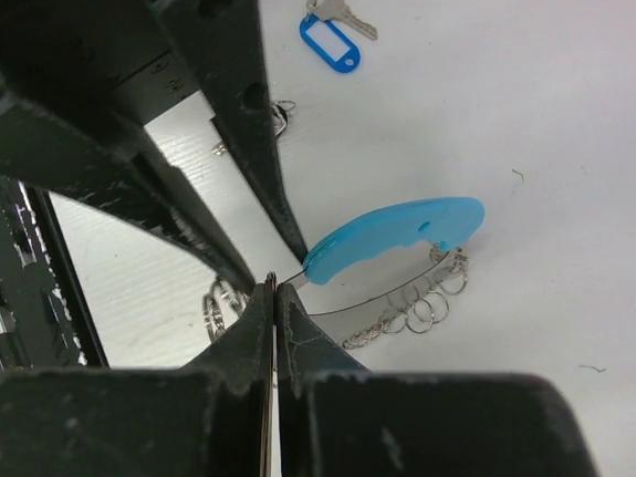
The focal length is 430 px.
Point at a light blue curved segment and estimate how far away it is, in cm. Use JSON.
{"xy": [445, 221], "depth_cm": 17.9}
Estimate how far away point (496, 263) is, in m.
0.283
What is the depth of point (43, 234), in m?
0.301
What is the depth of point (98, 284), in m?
0.300
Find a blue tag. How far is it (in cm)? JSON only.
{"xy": [340, 52], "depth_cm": 28.8}
